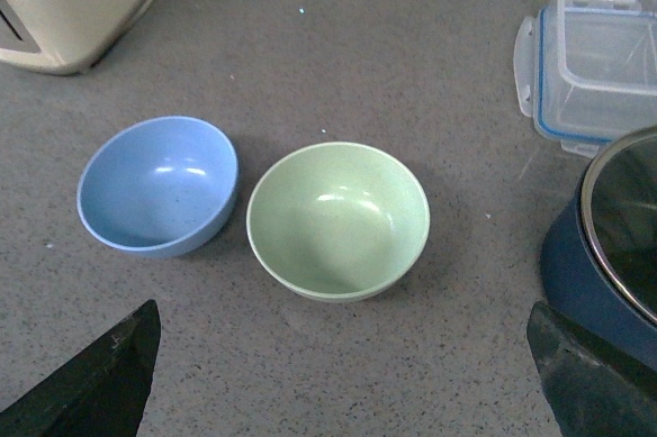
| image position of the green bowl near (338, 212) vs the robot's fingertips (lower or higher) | higher |
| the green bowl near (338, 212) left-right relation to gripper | right |
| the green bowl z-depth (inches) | 15.3 |
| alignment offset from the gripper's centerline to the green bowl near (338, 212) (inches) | 1.0 right / 5.0 down |
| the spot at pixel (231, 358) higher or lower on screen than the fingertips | lower |
